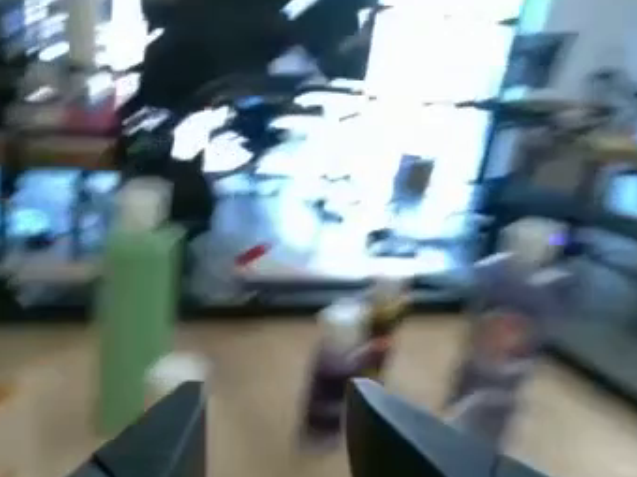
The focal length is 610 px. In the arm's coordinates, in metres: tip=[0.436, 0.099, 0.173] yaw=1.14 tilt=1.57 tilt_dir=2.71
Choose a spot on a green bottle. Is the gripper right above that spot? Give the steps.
Green bottle: at (141, 272)
Where the gripper would land: below the picture
Offset right in the picture ≈ -0.061 m
Offset up in the picture ≈ 0.260 m
Picture right, in the arm's axes = (cos(yaw), sin(yaw)) = (cos(1.14), sin(1.14)) = (0.418, 0.909)
Picture up, in the arm's axes = (-sin(yaw), cos(yaw)) = (-0.909, 0.418)
Move = offset right × picture right + offset up × picture up = -0.061 × (0.418, 0.909) + 0.260 × (-0.909, 0.418) = (-0.262, 0.053) m
New position = tip + move = (0.436, 0.099) + (-0.262, 0.053) = (0.174, 0.152) m
Distance to move = √((-0.262)² + 0.053²) = 0.267 m
Lined up (within 0.02 m)? 0.267 ≥ 0.02, so no
